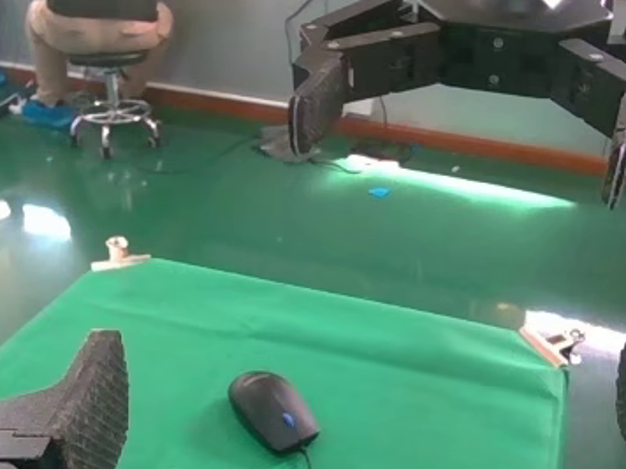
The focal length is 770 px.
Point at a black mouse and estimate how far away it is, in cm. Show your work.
Position in the image: (271, 406)
Endpoints: (251, 432), (294, 388)
Size in pixels = √((294 - 251)² + (432 - 388)²) = 62 px
Real size ≈ 6.2 cm
Depth = focal length · real size / size in pixels = 770 · 6.2 / 62 = 77.0 cm
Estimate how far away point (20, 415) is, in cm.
12.6
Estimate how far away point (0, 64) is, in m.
2.734
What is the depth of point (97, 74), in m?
2.367
